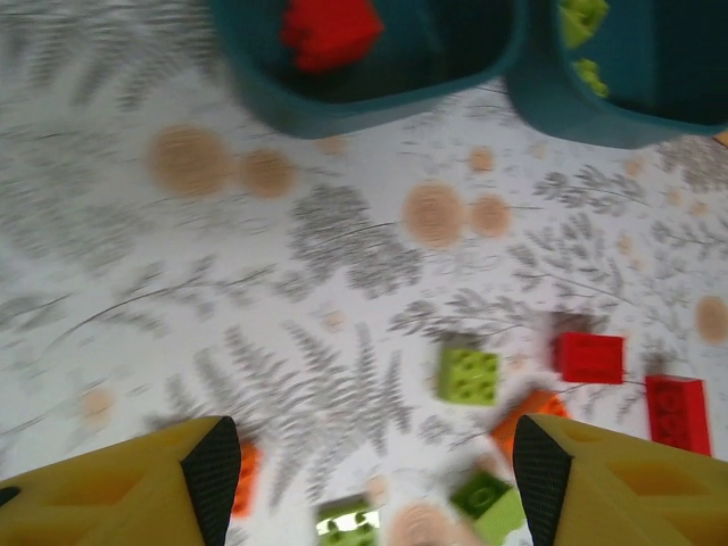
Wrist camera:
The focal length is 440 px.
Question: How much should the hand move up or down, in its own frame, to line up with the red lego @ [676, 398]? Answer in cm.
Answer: down: 14.0 centimeters

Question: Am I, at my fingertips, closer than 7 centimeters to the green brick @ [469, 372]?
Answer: nope

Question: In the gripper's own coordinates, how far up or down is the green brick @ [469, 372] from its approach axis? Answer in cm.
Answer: down: 9.3 centimeters

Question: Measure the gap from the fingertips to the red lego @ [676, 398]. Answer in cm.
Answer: 30.5 centimeters

